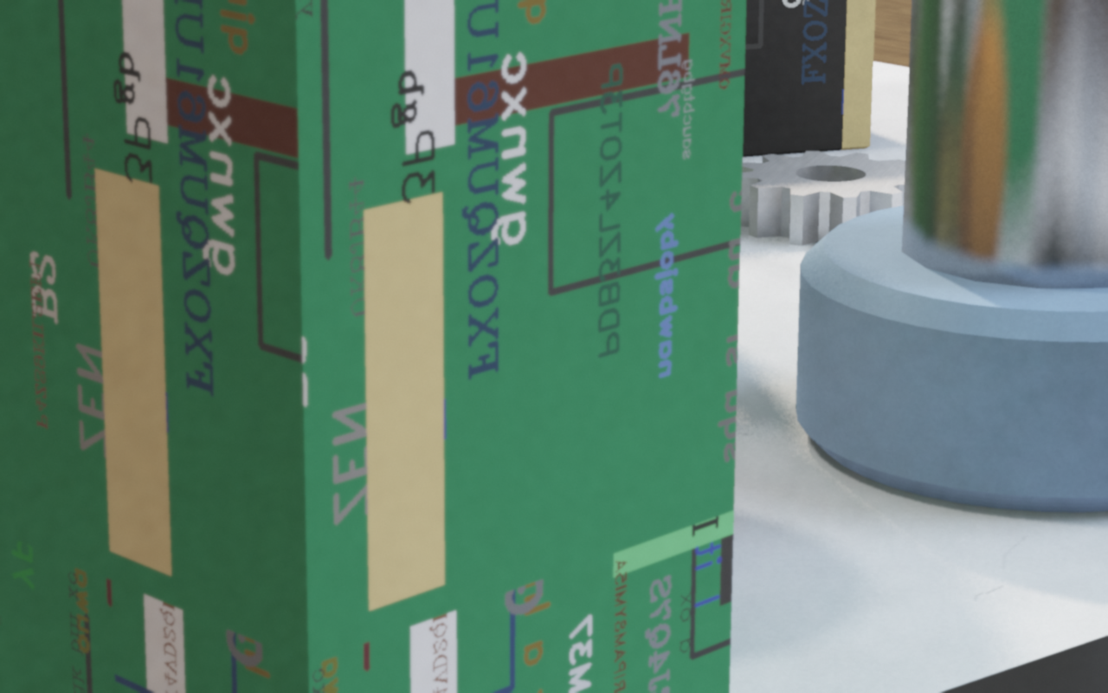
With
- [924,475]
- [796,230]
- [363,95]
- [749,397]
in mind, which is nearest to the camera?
[363,95]

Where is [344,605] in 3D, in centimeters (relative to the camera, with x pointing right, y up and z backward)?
(-2.0, -2.5, -28.7)

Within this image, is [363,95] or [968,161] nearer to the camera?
[363,95]

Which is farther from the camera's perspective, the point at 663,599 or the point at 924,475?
the point at 924,475

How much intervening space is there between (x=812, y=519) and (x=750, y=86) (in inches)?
10.38

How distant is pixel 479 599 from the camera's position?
0.985 feet

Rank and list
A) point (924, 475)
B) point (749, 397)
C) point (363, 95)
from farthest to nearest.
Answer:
point (749, 397) → point (924, 475) → point (363, 95)

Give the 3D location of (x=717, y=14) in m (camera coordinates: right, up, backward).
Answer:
(0.017, 0.034, -0.308)

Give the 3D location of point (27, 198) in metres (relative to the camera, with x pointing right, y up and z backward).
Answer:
(-0.053, 0.015, -0.302)

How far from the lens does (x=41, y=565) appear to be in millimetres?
314

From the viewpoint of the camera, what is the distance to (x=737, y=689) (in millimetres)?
434

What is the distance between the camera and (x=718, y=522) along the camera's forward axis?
1.066ft

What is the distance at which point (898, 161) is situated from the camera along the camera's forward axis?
701 millimetres

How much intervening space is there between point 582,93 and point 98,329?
0.053 m

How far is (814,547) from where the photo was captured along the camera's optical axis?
0.490m

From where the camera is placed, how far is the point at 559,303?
30.0cm

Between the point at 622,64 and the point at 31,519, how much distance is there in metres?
0.078

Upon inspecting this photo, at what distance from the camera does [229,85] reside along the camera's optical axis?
27.6 cm

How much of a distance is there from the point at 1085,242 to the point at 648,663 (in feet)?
0.686

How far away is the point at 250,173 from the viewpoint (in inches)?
10.88
